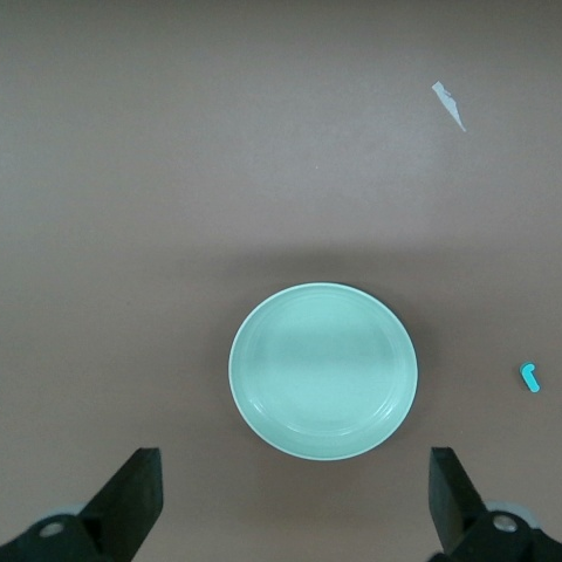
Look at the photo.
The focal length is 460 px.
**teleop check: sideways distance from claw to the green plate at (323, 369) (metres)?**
0.008 m to the right

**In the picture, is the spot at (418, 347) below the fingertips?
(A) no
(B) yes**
(A) no

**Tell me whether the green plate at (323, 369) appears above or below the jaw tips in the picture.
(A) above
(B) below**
(A) above

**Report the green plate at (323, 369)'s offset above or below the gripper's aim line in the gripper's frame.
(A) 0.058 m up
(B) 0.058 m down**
(B) 0.058 m down

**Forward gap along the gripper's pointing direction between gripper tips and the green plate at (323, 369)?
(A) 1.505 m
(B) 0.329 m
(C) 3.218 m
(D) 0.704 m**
(B) 0.329 m

